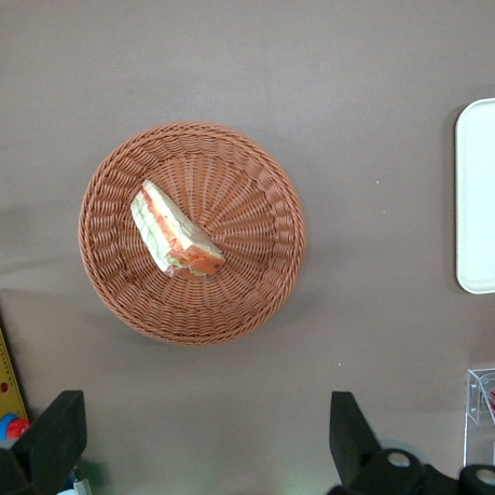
**Align with the sandwich near (x=175, y=232): left or right? Answer in JSON.**
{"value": "left"}

**How far is the round reddish-brown wicker basket near (x=261, y=291) from the end of the gripper fingers in m? Answer in JSON.**
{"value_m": 0.418}

**How far away does the sandwich near (x=175, y=232) sit from the point where this was shot in m? Answer in JSON.**
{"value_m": 0.480}

**Seen from my wrist camera, is the sandwich near (x=175, y=232) above or below my line, and how far in m? Answer in JSON. Count down as positive.**
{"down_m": -0.036}

